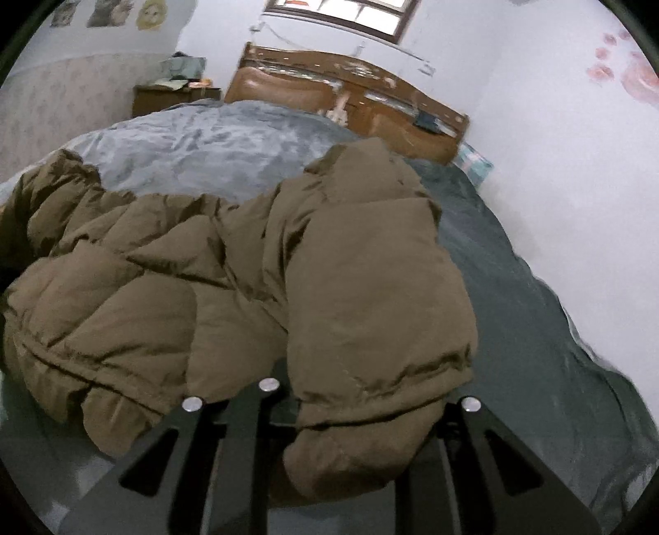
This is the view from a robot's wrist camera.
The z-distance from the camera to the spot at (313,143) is 105.9 cm.
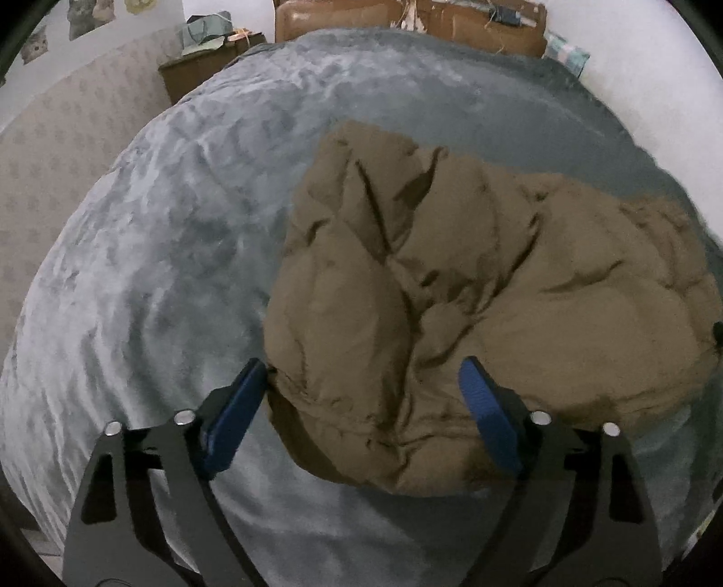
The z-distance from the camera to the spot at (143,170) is 36.9 cm.
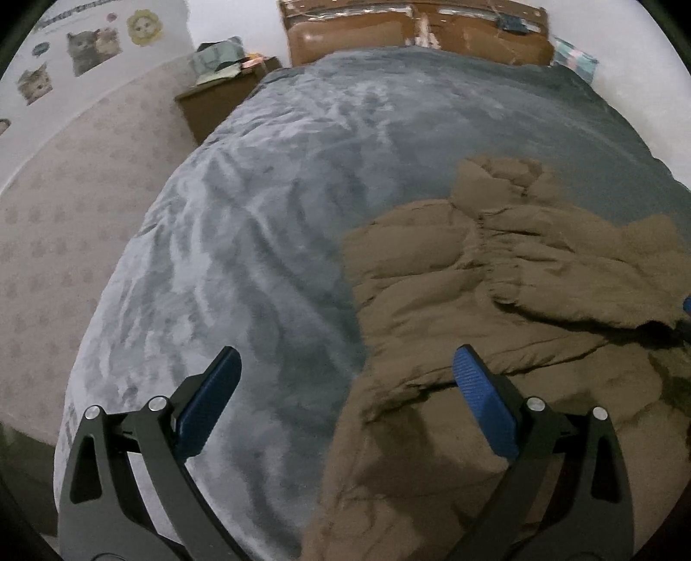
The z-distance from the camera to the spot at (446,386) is 18.6 cm.
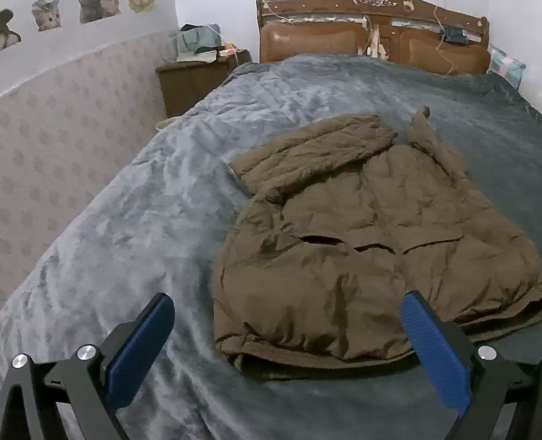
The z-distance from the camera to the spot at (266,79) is 131.7 cm.
